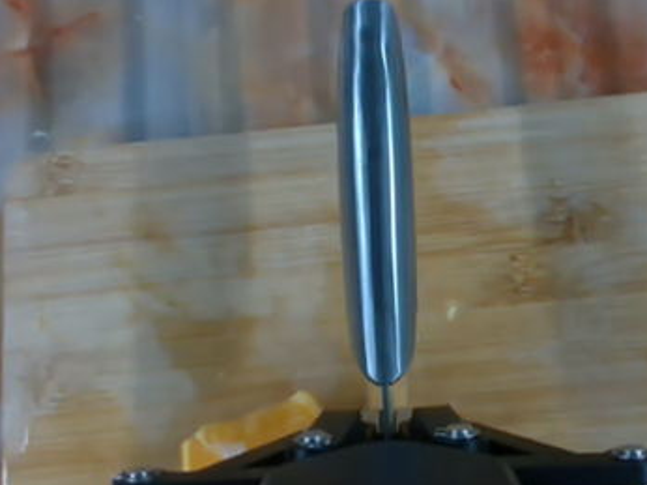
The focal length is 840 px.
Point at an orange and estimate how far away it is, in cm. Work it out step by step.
Pixel: (223, 439)
Edge pixels: (182, 454), (319, 402)
Size in pixels = √((319 - 182)² + (454 - 402)²) = 147 px
Physical size ≈ 5.0 cm
Depth = focal length × physical size / size in pixels = 840 × 5.0 / 147 = 28.6 cm
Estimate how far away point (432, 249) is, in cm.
31.8
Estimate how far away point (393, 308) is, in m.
0.162
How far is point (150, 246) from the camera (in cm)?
32.2
